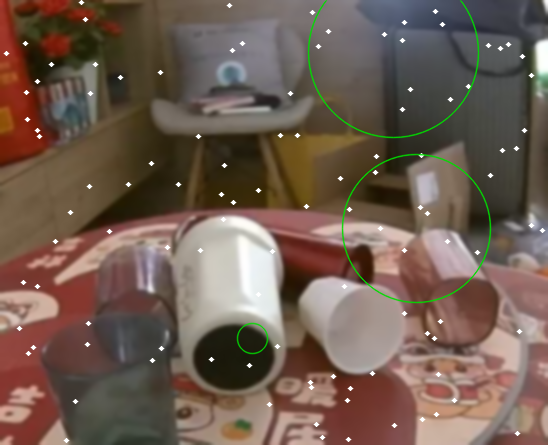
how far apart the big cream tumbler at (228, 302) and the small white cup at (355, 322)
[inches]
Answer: About 3.5 in
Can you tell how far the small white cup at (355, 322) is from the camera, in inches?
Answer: About 16.0 in
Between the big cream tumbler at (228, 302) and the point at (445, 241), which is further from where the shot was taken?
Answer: The point at (445, 241)
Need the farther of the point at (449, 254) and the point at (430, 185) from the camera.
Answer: The point at (430, 185)
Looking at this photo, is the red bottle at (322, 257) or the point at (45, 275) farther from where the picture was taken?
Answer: The point at (45, 275)
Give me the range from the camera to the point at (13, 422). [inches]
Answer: About 14.7 in
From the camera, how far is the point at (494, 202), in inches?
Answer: About 73.0 in
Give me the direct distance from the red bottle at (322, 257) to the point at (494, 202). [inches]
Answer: About 60.0 in
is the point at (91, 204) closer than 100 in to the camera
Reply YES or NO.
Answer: YES
